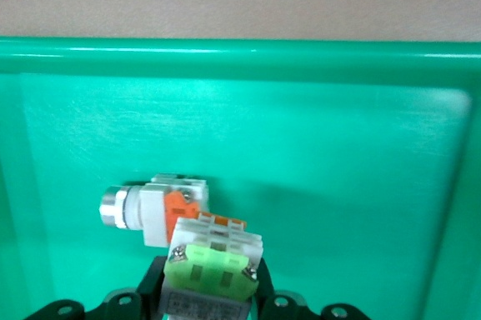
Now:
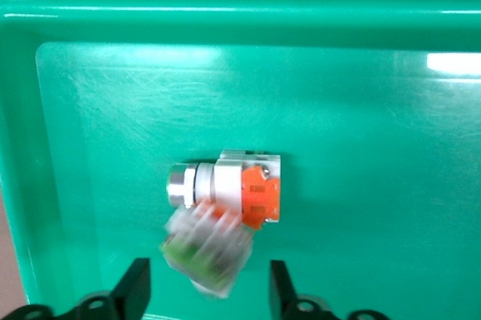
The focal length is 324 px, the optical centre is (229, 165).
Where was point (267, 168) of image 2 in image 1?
[188, 193]
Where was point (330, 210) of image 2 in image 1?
[258, 230]
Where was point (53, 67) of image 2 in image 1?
[3, 95]
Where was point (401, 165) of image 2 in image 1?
[319, 189]
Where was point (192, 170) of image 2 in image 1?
[124, 192]
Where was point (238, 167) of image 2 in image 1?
[161, 192]
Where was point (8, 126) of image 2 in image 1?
out of view
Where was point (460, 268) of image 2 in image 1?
[380, 285]
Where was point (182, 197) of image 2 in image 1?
[112, 217]
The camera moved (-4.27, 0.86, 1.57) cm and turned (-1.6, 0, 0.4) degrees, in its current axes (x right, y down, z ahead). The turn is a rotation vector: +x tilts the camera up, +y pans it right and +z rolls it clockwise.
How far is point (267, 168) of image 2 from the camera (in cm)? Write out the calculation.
In image 1: (188, 193)
Lens distortion: small
Corrected for the turn = (188, 193) rotated by (1.6, 0, -0.4) degrees = (188, 184)
Disparity in x = 188 - 267 = -79 px
Pixels from centre = 188 - 229 = -41 px
Depth = (focal length · move right - pixels from centre · move ahead) / disparity = (324 · (-4.27) - (-41) · 1.57) / (-79) = (-1383.48 - (-64.37)) / (-79) = -1319.11 / (-79) = 16.7 cm
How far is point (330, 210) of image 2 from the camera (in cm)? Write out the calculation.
In image 1: (258, 230)
Lens distortion: small
Corrected for the turn = (258, 230) rotated by (1.6, 0, -0.4) degrees = (258, 220)
Disparity in x = 258 - 330 = -72 px
Pixels from centre = 258 - 229 = 29 px
Depth = (focal length · move right - pixels from centre · move ahead) / disparity = (324 · (-4.27) - 29 · 1.57) / (-72) = (-1383.48 - 45.53) / (-72) = -1429.01 / (-72) = 19.8 cm
